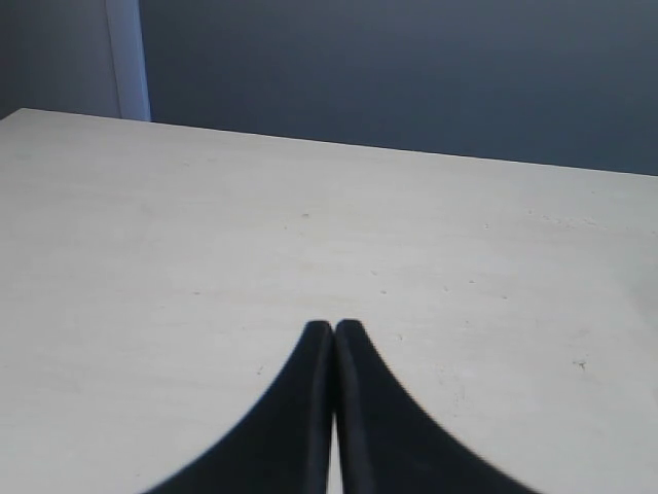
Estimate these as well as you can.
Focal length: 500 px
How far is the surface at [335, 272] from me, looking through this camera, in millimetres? 450mm
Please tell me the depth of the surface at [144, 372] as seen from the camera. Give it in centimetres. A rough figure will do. 34cm
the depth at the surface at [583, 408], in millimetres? 345mm
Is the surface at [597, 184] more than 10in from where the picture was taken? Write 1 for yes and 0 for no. 1
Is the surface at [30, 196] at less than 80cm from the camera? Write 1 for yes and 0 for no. 1
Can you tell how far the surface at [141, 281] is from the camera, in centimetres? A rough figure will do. 42cm
